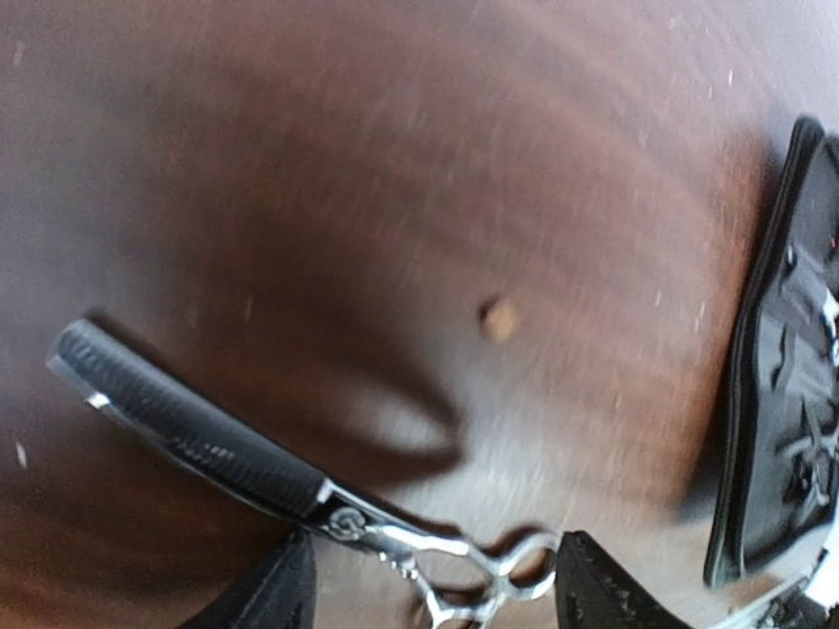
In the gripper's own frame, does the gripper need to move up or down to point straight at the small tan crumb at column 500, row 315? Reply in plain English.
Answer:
In the gripper's frame, pointing straight at the small tan crumb at column 500, row 315 requires the gripper to move up.
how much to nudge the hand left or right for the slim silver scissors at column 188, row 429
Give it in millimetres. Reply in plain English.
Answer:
The off-center distance of the slim silver scissors at column 188, row 429 from the gripper centerline is 50 millimetres left.
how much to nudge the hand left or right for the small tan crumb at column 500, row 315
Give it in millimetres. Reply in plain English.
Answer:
The off-center distance of the small tan crumb at column 500, row 315 from the gripper centerline is 15 millimetres right.
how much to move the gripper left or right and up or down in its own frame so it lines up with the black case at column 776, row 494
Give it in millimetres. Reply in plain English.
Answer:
The in-plane displacement from the gripper axis to the black case at column 776, row 494 amounts to 169 millimetres right and 55 millimetres down.
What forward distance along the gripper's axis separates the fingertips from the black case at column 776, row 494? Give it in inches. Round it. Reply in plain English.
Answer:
Moving straight along its axis, the tool tip reaches the level of the black case at column 776, row 494 after 2 inches.
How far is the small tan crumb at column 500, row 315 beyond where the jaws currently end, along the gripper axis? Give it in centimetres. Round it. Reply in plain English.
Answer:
The remaining forward travel before the fingers are even with the small tan crumb at column 500, row 315 is 3 centimetres.
